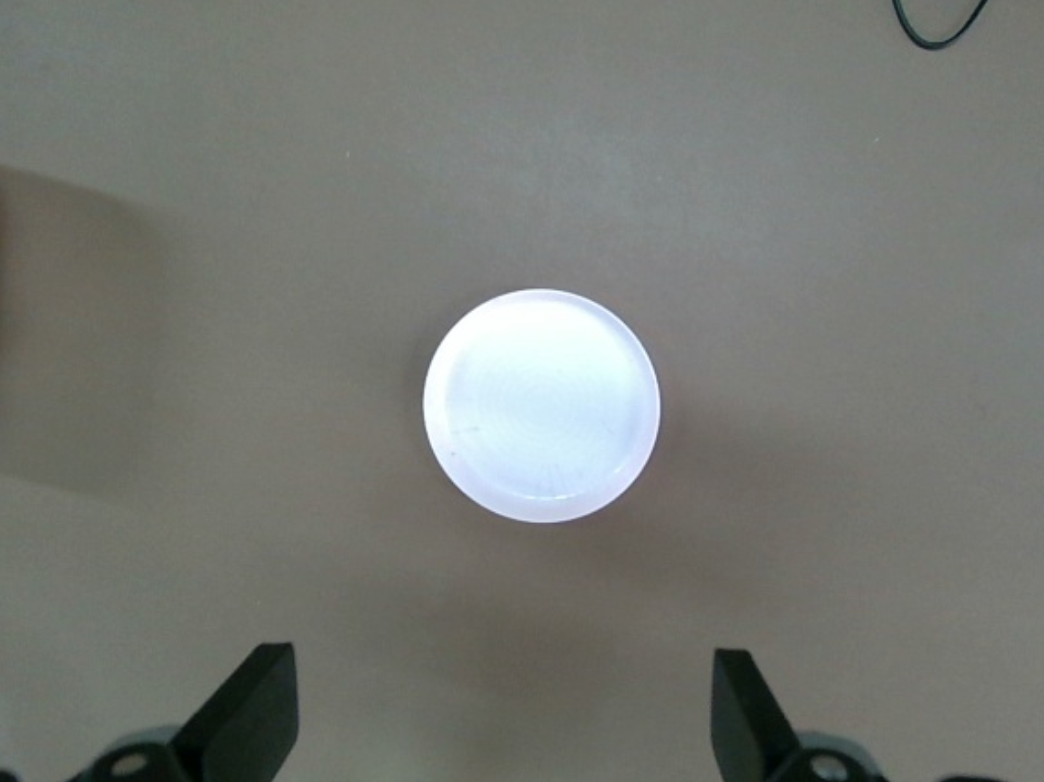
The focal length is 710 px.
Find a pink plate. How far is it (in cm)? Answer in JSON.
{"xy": [543, 406], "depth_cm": 56.2}
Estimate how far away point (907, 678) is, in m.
0.58
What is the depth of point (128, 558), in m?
0.62
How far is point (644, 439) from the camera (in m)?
0.55
